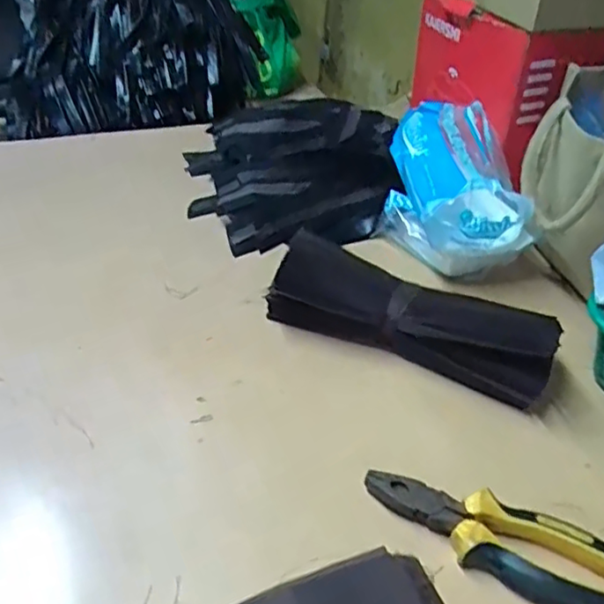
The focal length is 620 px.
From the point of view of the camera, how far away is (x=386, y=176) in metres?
0.809

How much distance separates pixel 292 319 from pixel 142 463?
0.684 ft

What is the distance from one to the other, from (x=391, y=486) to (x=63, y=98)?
0.995 metres

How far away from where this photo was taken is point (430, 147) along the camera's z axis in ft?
2.391

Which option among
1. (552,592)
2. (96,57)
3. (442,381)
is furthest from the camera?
(96,57)

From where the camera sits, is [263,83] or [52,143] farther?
[263,83]

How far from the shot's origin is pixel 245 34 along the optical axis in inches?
44.62

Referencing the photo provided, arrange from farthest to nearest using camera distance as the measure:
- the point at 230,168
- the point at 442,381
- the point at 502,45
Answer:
1. the point at 230,168
2. the point at 502,45
3. the point at 442,381

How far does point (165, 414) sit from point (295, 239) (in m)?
0.224

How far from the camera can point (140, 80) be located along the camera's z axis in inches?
42.93

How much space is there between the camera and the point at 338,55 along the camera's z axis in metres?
1.660

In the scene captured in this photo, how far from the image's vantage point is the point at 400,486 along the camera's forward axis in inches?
18.47

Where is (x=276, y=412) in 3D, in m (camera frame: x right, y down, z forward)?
(-0.022, 0.095, 0.535)

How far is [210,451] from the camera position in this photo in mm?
509

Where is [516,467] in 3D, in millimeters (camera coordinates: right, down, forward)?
(175, 135, 510)

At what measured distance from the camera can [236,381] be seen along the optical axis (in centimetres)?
55.2

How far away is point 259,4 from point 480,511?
1049 millimetres

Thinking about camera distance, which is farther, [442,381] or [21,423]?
[442,381]

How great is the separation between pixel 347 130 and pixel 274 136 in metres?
0.096

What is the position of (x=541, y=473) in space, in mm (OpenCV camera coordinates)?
(196, 140, 508)

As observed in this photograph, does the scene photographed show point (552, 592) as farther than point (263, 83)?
No

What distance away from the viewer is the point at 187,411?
520 mm

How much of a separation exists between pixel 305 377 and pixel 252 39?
80.4 centimetres
